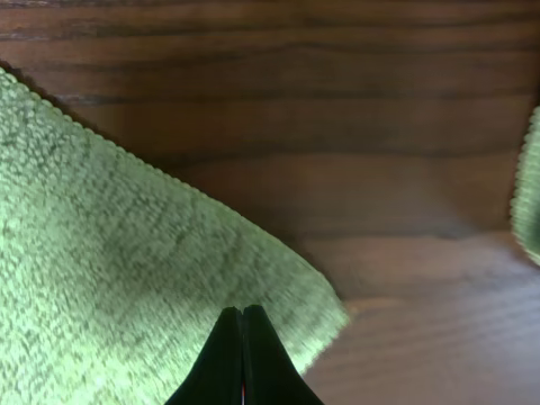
Please tell me the depth of the point at (495, 167) as seen from the camera. (Unit: centimetres)
11.9 centimeters.

Please tell me the depth of the point at (303, 62) as seen from the camera. (Unit: centimetres)
9.5 centimeters.

Please tell me the depth of the point at (125, 57) as seen from the camera. (Unit: centimetres)
8.4 centimeters.

Please tell me the depth of the point at (78, 146) as seen from the camera. (Unit: centimetres)
8.5 centimeters.

Please tell me the depth of the point at (438, 327) as seen from the camera. (Unit: centimetres)
13.0 centimeters.

Please tell me the depth of the point at (280, 335) as seen from the camera. (Unit: centimetres)
11.2 centimeters.

So is the point at (255, 129) further from the camera than 6 centimeters, would you say?
Yep.

